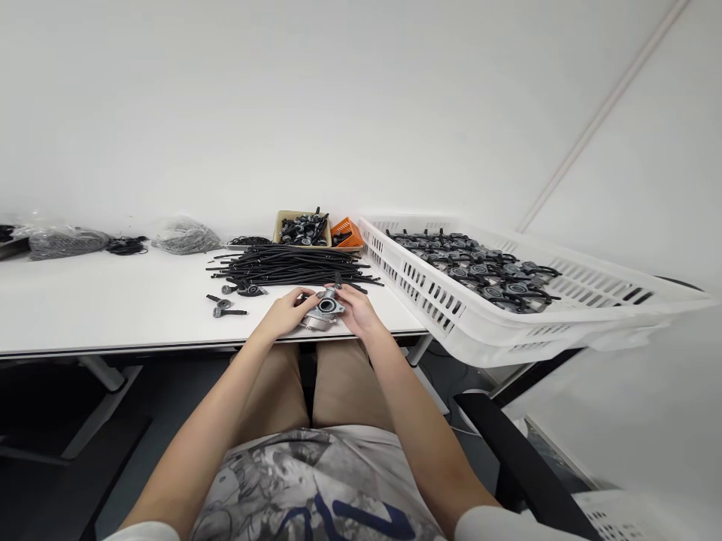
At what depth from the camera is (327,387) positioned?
0.55m

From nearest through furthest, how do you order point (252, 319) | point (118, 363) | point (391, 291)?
point (252, 319) → point (391, 291) → point (118, 363)

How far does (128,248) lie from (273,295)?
1.562 feet

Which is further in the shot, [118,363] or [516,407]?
[516,407]

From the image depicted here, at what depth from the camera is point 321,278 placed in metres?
0.55

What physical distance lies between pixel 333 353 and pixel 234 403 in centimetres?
35.6

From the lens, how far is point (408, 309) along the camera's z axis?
1.638ft

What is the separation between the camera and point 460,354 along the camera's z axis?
1.274 feet

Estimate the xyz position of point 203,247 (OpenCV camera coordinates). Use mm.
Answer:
(-439, -87, 609)

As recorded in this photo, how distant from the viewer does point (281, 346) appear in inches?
22.90

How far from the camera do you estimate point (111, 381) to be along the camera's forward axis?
29.11 inches

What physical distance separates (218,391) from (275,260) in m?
0.35

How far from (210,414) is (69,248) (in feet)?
2.21

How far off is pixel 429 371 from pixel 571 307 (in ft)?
2.63

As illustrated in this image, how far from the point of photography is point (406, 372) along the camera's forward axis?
0.35m

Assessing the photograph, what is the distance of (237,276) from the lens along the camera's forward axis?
50.1 centimetres

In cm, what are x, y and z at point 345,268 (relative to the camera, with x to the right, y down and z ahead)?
(-4.0, -0.6, 58.2)

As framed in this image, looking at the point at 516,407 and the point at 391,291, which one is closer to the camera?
the point at 391,291

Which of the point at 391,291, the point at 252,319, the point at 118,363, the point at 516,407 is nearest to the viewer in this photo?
the point at 252,319

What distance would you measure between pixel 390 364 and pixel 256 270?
37.0 cm

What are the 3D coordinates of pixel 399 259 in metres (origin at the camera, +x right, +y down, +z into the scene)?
(0.080, -0.032, 0.520)

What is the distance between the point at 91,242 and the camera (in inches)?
20.57

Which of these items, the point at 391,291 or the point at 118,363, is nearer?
the point at 391,291
